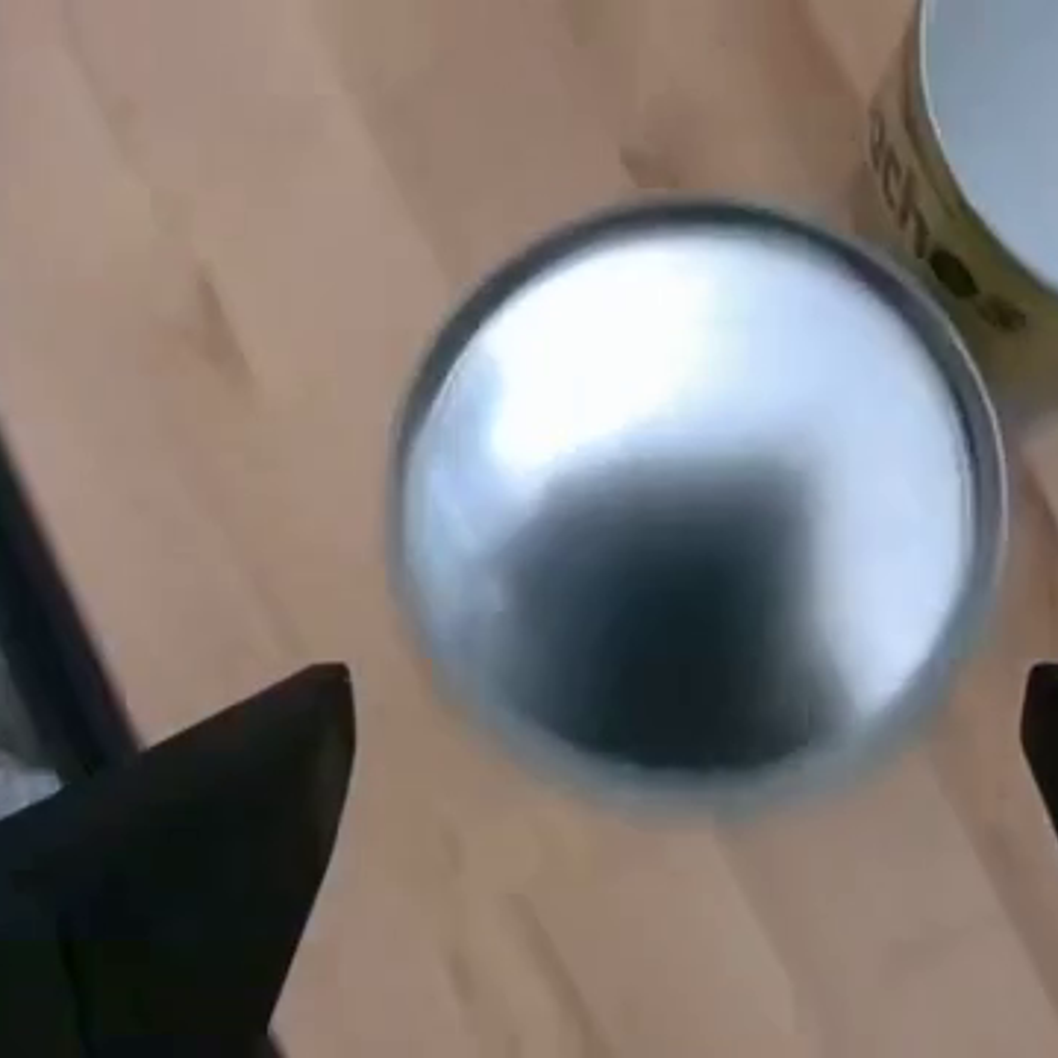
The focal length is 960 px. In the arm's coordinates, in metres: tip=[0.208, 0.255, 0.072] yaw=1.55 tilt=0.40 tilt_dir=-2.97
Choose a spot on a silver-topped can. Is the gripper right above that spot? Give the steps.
Silver-topped can: at (695, 486)
Going straight down, the gripper lands at: (705, 699)
Error right in the picture: about -0.001 m
Error up in the picture: about 0.024 m
Picture right, in the arm's axes = (cos(yaw), sin(yaw)) = (cos(1.55), sin(1.55)) = (0.021, 1.000)
Picture up, in the arm's axes = (-sin(yaw), cos(yaw)) = (-1.000, 0.021)
Move = error right * picture right + error up * picture up = -0.001 * (0.021, 1.000) + 0.024 * (-1.000, 0.021) = (-0.024, 0.000) m
Goal = tip + move = (0.208, 0.255) + (-0.024, 0.000) = (0.184, 0.255) m
Length of the move = sqrt((-0.024)^2 + 0.000^2) = 0.024 m
Lined up (within 0.02 m)? 0.024 >= 0.02, so no
